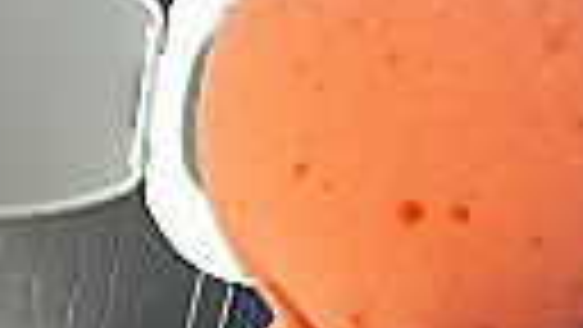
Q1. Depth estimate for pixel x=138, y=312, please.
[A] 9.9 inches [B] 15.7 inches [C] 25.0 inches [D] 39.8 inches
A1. D

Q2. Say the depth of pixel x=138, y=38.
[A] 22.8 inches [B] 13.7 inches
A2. A

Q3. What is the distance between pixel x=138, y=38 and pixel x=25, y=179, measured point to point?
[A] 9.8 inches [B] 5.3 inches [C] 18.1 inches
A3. A

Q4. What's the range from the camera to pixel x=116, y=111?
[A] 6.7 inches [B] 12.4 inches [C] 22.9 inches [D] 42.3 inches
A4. C

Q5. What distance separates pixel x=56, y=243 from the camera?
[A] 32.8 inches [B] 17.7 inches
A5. A

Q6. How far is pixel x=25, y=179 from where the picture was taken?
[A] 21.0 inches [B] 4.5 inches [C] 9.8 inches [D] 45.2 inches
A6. A

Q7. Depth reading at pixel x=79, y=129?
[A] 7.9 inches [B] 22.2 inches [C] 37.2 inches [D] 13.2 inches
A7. B

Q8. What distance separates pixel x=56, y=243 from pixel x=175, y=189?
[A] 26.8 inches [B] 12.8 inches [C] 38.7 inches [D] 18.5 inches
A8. D

